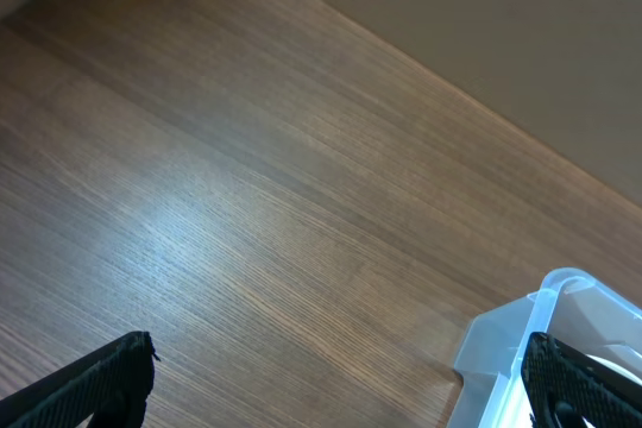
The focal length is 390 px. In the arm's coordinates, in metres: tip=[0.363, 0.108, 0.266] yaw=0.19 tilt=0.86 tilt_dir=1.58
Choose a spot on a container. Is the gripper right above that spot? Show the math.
Container: at (573, 309)
Where the gripper would land: (277, 364)
Offset right in the picture ≈ 0.225 m
Offset up in the picture ≈ 0.041 m
Picture right, in the arm's axes = (cos(yaw), sin(yaw)) = (cos(0.19), sin(0.19)) = (0.982, 0.189)
Picture up, in the arm's axes = (-sin(yaw), cos(yaw)) = (-0.189, 0.982)
Move = offset right * picture right + offset up * picture up = 0.225 * (0.982, 0.189) + 0.041 * (-0.189, 0.982) = (0.213, 0.083) m
Target = tip + move = (0.363, 0.108) + (0.213, 0.083) = (0.576, 0.191) m
Length of the move = sqrt(0.213^2 + 0.083^2) = 0.229 m
Lined up (within 0.02 m)? 0.229 >= 0.02, so no
